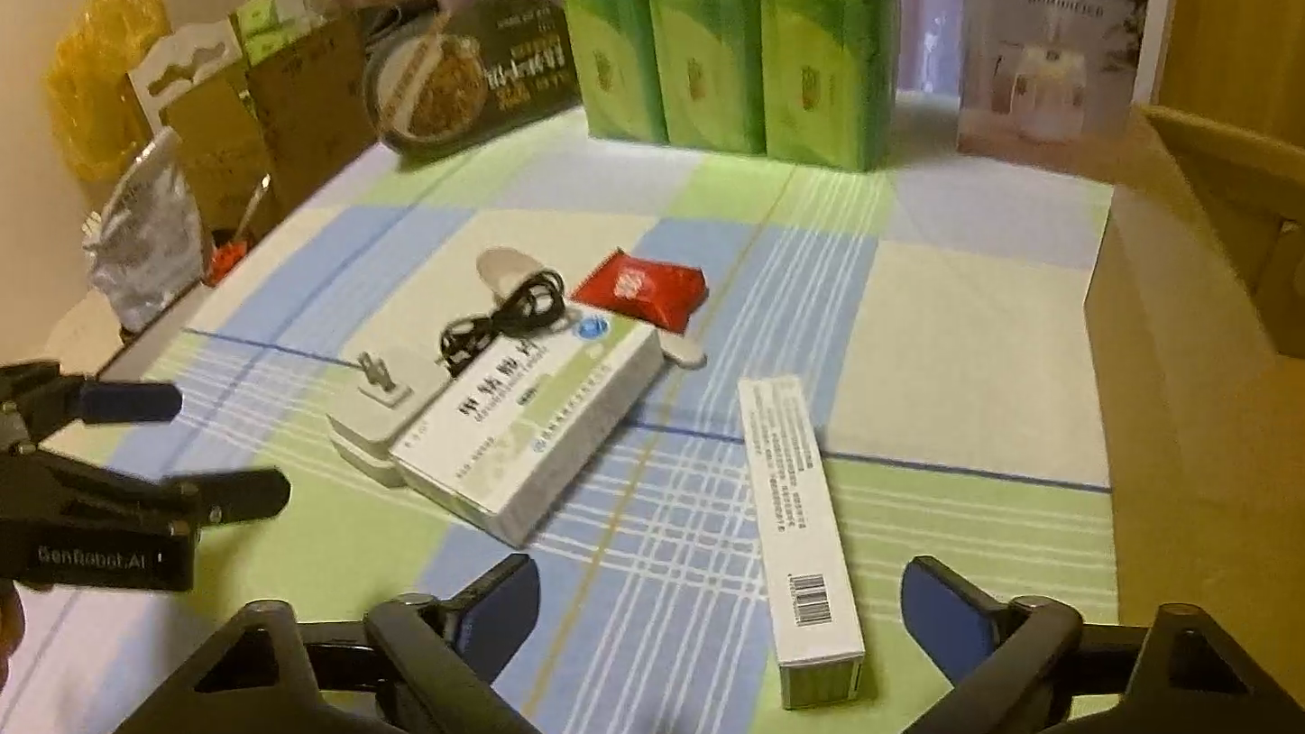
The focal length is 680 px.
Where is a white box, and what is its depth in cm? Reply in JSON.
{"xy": [809, 588], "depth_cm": 20.3}
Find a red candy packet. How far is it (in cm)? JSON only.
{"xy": [664, 295], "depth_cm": 34.9}
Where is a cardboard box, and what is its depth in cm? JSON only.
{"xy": [1235, 445], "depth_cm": 14.4}
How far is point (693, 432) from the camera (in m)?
0.30
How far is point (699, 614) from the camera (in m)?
0.24
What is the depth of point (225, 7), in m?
1.21
